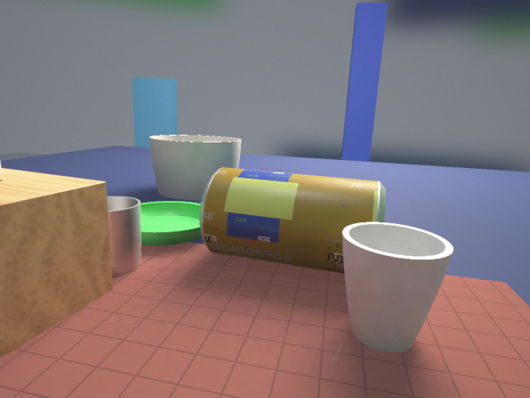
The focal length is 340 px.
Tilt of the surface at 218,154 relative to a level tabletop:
86°
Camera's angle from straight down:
76°
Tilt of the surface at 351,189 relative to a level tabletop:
26°
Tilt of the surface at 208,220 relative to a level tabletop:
88°
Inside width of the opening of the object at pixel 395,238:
4.4 cm
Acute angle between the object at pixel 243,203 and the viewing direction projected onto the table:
75°
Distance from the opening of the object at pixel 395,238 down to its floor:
4.6 cm
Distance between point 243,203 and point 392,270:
11.1 cm
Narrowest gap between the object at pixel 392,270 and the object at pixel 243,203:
1.5 cm
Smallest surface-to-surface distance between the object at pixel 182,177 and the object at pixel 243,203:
13.1 cm
